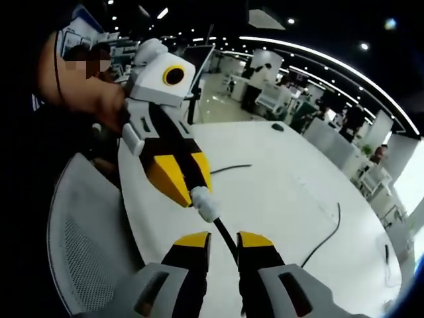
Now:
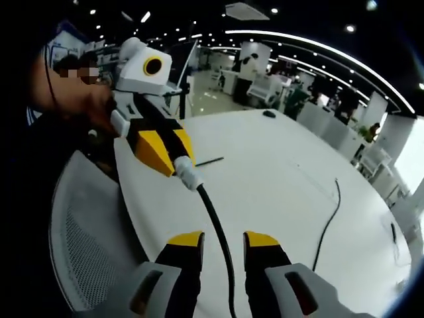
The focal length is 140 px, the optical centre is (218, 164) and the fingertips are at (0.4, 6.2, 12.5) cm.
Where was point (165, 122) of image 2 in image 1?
[183, 143]
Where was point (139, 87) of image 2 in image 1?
[156, 97]
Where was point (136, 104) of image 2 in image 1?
[152, 117]
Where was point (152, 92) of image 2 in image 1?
[169, 103]
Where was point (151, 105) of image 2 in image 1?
[168, 119]
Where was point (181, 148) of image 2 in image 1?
[200, 177]
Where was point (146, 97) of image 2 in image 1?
[163, 108]
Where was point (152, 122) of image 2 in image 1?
[169, 142]
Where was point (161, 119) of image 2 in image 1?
[178, 139]
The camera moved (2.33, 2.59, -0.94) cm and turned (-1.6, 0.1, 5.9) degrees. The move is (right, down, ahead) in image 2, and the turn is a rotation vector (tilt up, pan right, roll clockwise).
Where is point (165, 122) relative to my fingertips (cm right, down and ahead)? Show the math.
In image 1: (183, 143)
Lens distortion: too large to triangulate
Depth ≈ 15.0 cm
Right of the camera ≈ -6.2 cm
Down from the camera ≈ -4.9 cm
Offset = (right, down, depth) - fingertips = (-6.2, -4.9, 15.0) - (0.4, 6.2, 12.5) = (-6.6, -11.1, 2.5) cm
Between the fingers? no
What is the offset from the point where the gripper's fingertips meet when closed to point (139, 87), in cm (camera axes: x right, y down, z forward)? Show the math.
In image 1: (156, 97)
Lens distortion: too large to triangulate
Depth ≈ 14.9 cm
Right of the camera ≈ -10.8 cm
Down from the camera ≈ -10.6 cm
Offset = (right, down, depth) - fingertips = (-10.8, -10.6, 14.9) - (0.4, 6.2, 12.5) = (-11.2, -16.8, 2.4) cm
Between the fingers? no
